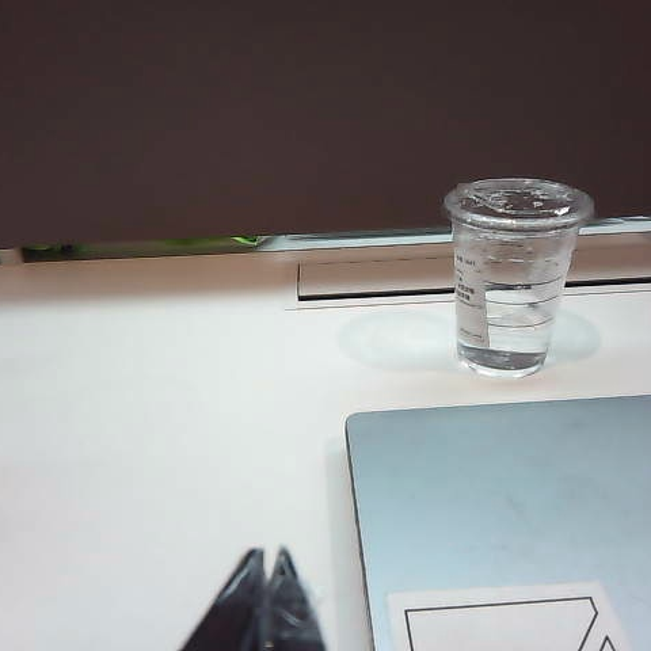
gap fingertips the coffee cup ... 338 millimeters.
